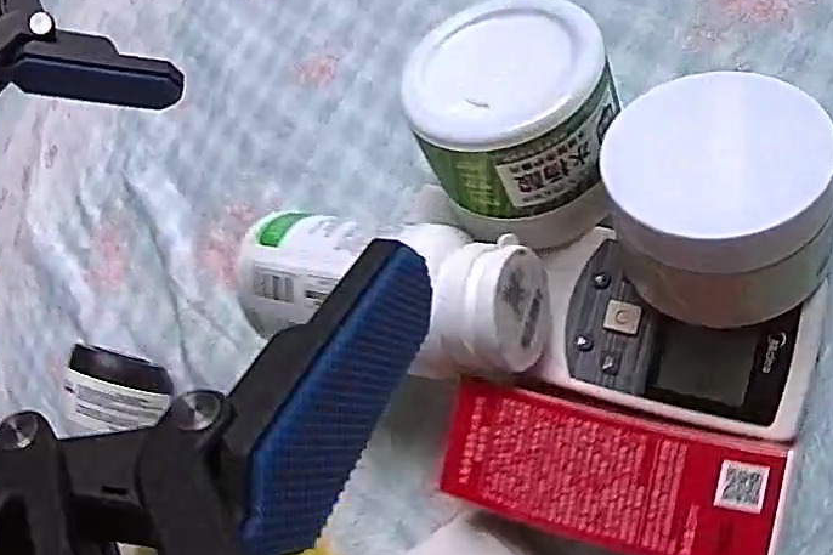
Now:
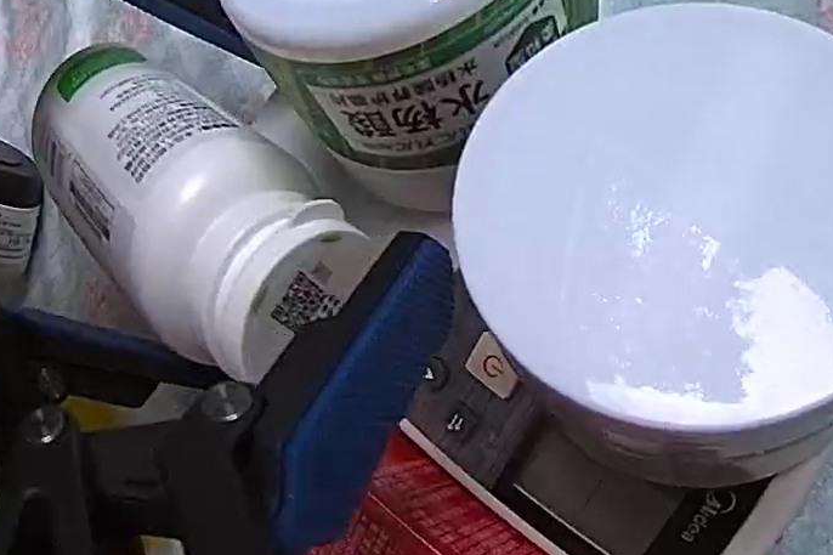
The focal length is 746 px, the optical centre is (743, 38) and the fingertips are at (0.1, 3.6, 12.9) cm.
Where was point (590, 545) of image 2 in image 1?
[712, 400]
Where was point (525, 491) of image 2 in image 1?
[664, 385]
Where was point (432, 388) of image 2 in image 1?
[585, 349]
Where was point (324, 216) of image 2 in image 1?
[512, 242]
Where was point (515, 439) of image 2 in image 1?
[648, 355]
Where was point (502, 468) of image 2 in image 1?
[645, 378]
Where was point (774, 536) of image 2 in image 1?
[814, 357]
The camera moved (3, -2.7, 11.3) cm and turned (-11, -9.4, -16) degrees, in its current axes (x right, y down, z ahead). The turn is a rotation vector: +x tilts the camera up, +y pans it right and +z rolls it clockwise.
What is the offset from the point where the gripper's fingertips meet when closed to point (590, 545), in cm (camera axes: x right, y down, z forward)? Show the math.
Same point in image 1: (712, 400)
Lens distortion: too large to triangulate
Depth ≈ 11.4 cm
Right of the camera ≈ -2.9 cm
Down from the camera ≈ 9.5 cm
From the fingertips = (right, down, depth) − fingertips = (-2.9, 9.5, 11.4) − (0.1, 3.6, 12.9) = (-3.0, 5.9, -1.5) cm
If I closed now, would that point be between the fingertips? no
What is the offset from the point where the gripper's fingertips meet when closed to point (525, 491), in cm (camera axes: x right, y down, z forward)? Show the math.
Same point in image 1: (664, 385)
Lens distortion: too large to triangulate
Depth ≈ 11.9 cm
Right of the camera ≈ -4.2 cm
Down from the camera ≈ 8.6 cm
From the fingertips = (right, down, depth) − fingertips = (-4.2, 8.6, 11.9) − (0.1, 3.6, 12.9) = (-4.3, 5.0, -1.0) cm
If I closed now, would that point be between the fingertips? no
